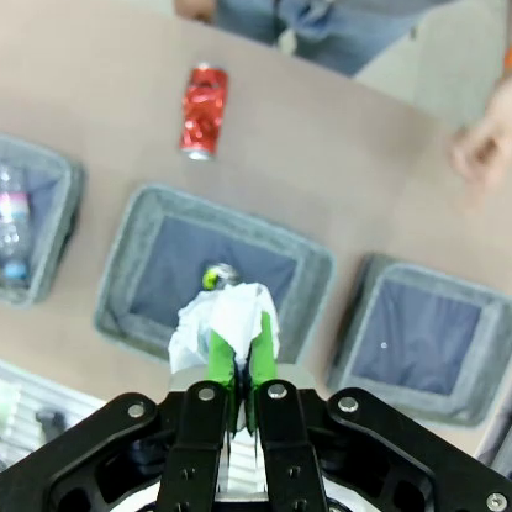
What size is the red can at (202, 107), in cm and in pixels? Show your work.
Physical size: about 13.5 cm
Edge pixels: (194, 158), (210, 65)
Apparent size = sqrt((210 - 194)^2 + (158 - 65)^2) = 94 px
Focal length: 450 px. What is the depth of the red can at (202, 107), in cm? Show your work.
Distance from the camera = focal length * physical size / apparent size = 450 * 13.5 / 94 = 64.6 cm
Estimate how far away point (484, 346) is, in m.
0.650
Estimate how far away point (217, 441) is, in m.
0.090
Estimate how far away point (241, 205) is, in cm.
65.7
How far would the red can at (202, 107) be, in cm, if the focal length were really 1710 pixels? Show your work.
Distance from the camera = focal length * physical size / apparent size = 1710 * 13.5 / 94 = 245.6 cm
